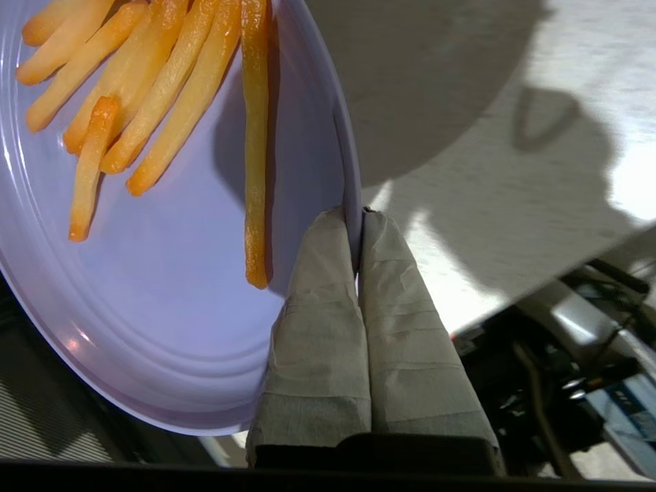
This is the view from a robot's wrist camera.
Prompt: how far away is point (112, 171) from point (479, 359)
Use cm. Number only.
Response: 89.2

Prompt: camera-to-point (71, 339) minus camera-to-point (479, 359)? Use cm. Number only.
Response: -73.8

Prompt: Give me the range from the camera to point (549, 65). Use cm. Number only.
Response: 19.8

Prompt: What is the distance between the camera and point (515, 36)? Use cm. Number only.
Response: 20.0

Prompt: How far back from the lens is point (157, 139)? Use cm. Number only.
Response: 16.7

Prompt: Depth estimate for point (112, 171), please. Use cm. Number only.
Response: 17.5

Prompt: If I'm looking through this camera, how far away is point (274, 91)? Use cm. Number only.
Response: 14.0

